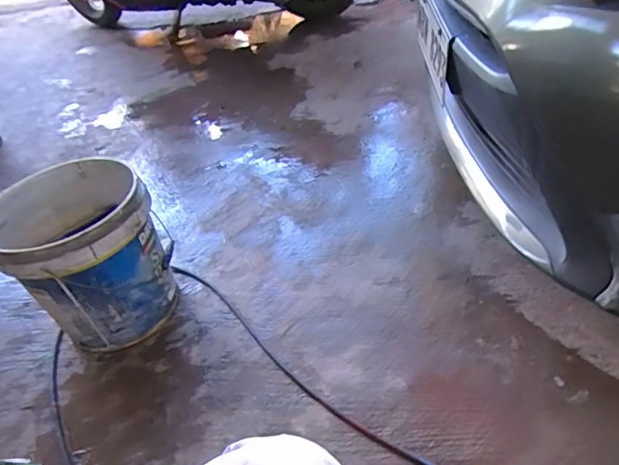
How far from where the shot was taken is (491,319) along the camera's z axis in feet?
3.374

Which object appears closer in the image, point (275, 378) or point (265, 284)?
point (275, 378)

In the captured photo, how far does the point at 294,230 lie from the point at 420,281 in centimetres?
39.2

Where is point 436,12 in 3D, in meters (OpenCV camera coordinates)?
(0.304, -0.525, 1.173)

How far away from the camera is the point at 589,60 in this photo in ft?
3.168

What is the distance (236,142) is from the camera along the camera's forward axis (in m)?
1.801

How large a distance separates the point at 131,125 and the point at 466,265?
1.471 metres

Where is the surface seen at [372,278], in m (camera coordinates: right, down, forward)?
(0.150, 0.108, 1.168)

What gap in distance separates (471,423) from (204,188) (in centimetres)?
106.5

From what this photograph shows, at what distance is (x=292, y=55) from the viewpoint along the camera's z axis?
232.0 cm

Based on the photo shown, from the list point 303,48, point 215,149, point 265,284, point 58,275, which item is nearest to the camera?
point 58,275

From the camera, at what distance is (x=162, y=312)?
1176mm

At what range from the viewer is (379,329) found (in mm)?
1052

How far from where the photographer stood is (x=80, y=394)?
1.092 meters

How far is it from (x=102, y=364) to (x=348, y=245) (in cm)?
63.5

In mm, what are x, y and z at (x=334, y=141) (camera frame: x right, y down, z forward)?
(87, -314, 1709)

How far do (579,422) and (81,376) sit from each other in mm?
1014

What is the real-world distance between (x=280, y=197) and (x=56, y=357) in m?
0.704

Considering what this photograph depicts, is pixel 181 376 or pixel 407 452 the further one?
pixel 181 376

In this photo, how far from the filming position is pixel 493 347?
0.972 metres

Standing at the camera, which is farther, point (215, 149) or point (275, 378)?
point (215, 149)

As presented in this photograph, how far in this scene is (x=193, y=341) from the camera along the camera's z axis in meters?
1.125

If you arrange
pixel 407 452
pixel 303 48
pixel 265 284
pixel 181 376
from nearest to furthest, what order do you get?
pixel 407 452 < pixel 181 376 < pixel 265 284 < pixel 303 48
